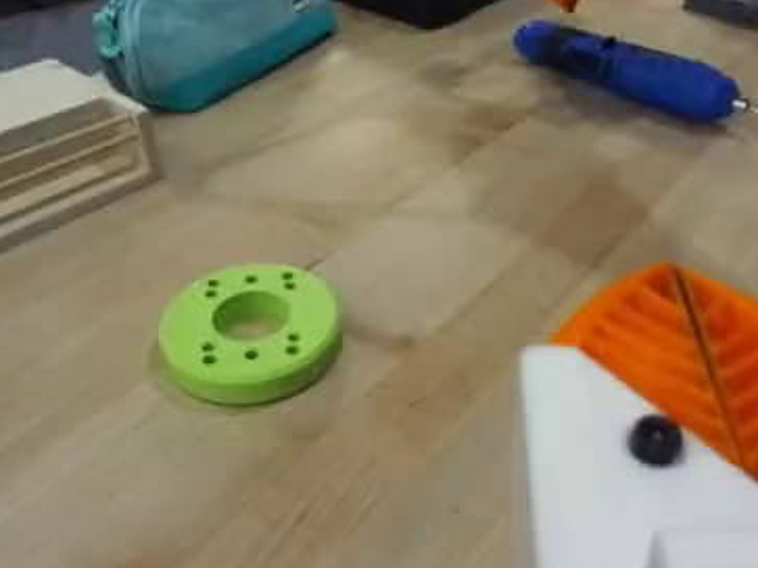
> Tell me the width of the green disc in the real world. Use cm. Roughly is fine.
9 centimetres wide.
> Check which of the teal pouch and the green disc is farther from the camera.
The teal pouch, I'd say.
